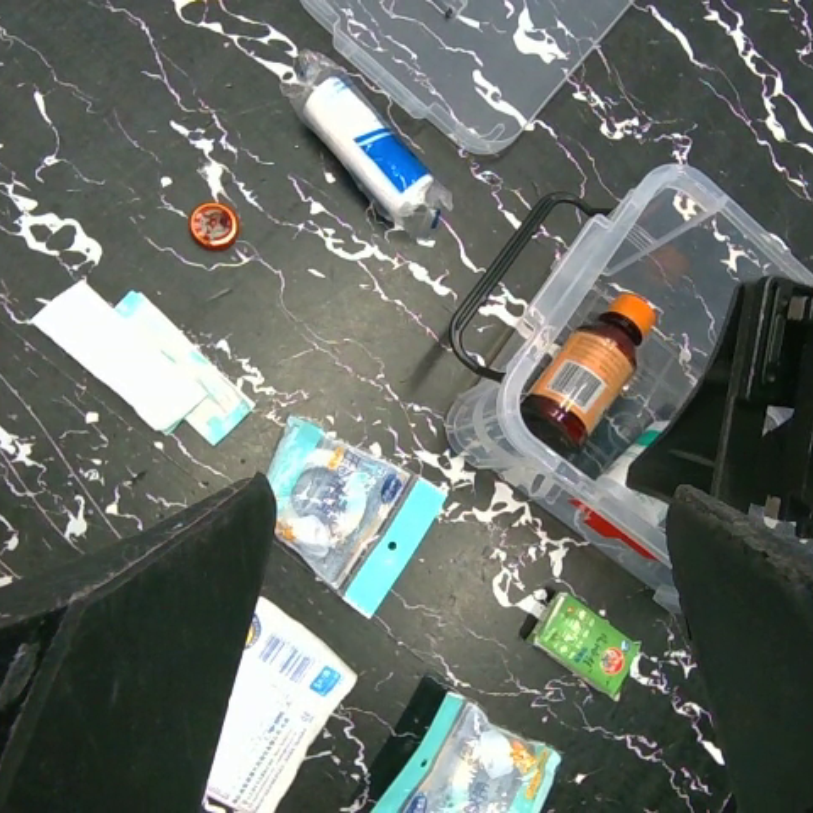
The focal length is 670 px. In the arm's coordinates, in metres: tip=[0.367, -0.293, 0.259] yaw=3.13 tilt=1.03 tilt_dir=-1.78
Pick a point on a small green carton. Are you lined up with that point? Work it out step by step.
Small green carton: pixel (571, 630)
Where the gripper would land if lowered straight down: (346, 497)
Error right in the image: about 0.130 m
Error up in the image: about -0.076 m
Image right, in the arm's axes = (cos(yaw), sin(yaw)) = (cos(3.13), sin(3.13)) = (-1.000, 0.012)
Image up, in the arm's axes = (-sin(yaw), cos(yaw)) = (-0.012, -1.000)
Move = error right * image right + error up * image up = 0.130 * (-1.000, 0.012) + (-0.076) * (-0.012, -1.000) = (-0.129, 0.078) m
Target = tip + move = (0.367, -0.293) + (-0.129, 0.078) = (0.238, -0.215) m
Length of the move = sqrt((-0.129)^2 + 0.078^2) = 0.151 m
Lined up (within 0.02 m)? 0.151 >= 0.02, so no
